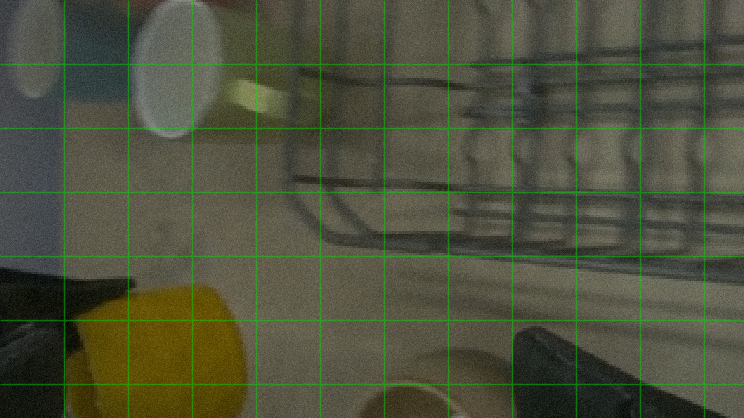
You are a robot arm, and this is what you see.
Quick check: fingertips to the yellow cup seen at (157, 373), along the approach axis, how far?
11.2cm.
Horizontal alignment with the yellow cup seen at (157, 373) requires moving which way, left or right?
Left.
